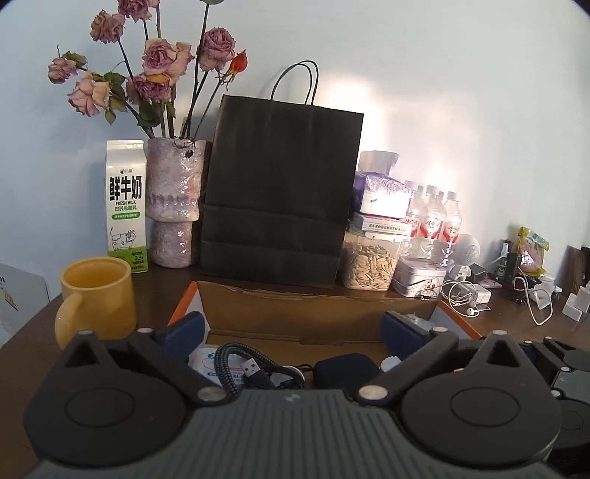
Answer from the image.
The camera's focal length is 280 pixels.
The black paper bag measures 10 inches across.
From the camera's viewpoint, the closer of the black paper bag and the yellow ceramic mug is the yellow ceramic mug.
